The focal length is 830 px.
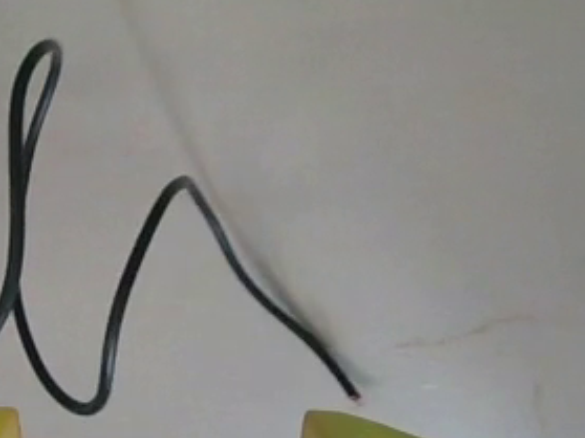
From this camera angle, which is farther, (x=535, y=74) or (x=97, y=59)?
(x=97, y=59)

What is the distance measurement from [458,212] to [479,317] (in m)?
0.028

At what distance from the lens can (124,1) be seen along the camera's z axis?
0.267 metres

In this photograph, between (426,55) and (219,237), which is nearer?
(426,55)

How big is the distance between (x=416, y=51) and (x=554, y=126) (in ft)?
0.130

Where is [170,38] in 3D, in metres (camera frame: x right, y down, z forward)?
(-0.039, -0.058, 0.261)

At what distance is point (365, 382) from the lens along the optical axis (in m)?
0.243

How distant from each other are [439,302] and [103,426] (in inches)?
5.21

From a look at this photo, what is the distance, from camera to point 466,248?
226mm

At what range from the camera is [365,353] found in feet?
0.795

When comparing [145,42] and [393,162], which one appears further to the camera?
[145,42]

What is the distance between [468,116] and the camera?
0.726 feet

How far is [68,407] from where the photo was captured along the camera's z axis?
297mm

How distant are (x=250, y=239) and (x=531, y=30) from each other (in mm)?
99

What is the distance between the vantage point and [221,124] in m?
0.256

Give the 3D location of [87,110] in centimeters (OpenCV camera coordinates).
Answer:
(-7.2, -3.8, 28.0)

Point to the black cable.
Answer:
(122, 294)

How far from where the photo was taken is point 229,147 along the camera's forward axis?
0.255m
